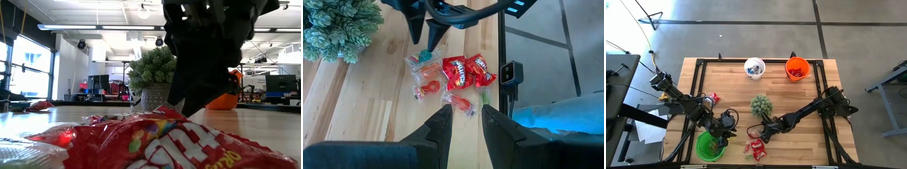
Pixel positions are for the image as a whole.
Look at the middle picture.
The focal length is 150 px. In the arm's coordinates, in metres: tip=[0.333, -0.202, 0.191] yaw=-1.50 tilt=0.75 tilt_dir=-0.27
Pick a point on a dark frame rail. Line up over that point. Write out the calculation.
Dark frame rail: pixel (502, 46)
Spot straight below the gripper: (428, 130)
Offset right in the image ≈ 0.181 m
Offset up in the image ≈ 0.216 m
Image right, in the arm's axes = (cos(yaw), sin(yaw)) = (cos(-1.50), sin(-1.50)) = (0.071, -0.997)
Image up, in the arm's axes = (-sin(yaw), cos(yaw)) = (0.997, 0.071)
Move = offset right · image right + offset up · image up = 0.181 · (0.071, -0.997) + 0.216 · (0.997, 0.071) = (0.228, -0.165) m
Target = tip + move = (0.333, -0.202) + (0.228, -0.165) = (0.561, -0.367) m
Distance to move = √(0.228² + (-0.165)²) = 0.281 m
Lined up to begin with (within 0.02 m)? 0.281 ≥ 0.02, so no
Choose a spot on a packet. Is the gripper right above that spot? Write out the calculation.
Packet: pixel (424, 56)
Spot straight below the gripper: (428, 130)
Offset right in the image ≈ -0.019 m
Offset up in the image ≈ 0.153 m
Image right, in the arm's axes = (cos(yaw), sin(yaw)) = (cos(-1.50), sin(-1.50)) = (0.071, -0.997)
Image up, in the arm's axes = (-sin(yaw), cos(yaw)) = (0.997, 0.071)
Move = offset right · image right + offset up · image up = -0.019 · (0.071, -0.997) + 0.153 · (0.997, 0.071) = (0.151, 0.030) m
Target = tip + move = (0.333, -0.202) + (0.151, 0.030) = (0.484, -0.172) m
Distance to move = √(0.151² + 0.030²) = 0.154 m
Lined up (within 0.02 m)? 0.154 ≥ 0.02, so no
